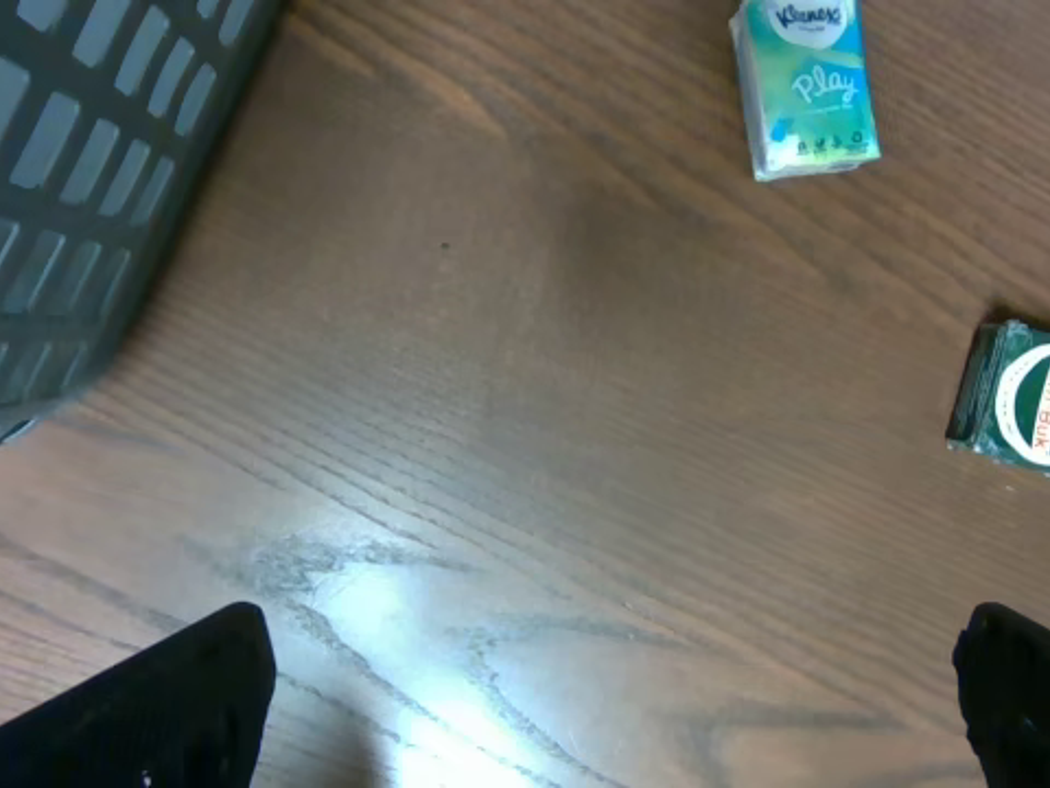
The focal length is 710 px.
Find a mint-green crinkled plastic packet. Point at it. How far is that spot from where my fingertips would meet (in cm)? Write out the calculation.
Where the fingertips would meet: pixel (602, 647), depth ≈ 9.5 cm
Mint-green crinkled plastic packet: pixel (810, 121), depth ≈ 30.0 cm
Ahead = object depth - fingertip depth = 30.0 - 9.5 = 20.5 cm
Right of the fingertips ≈ 8.6 cm
Down from the fingertips ≈ -15.0 cm
Total distance = √(ahead² + right² + down²) = √(20.5² + 8.6² + (-15.0)²) = 26.8 cm
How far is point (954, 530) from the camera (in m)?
0.347
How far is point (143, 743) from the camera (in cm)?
7.0
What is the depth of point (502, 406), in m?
0.320
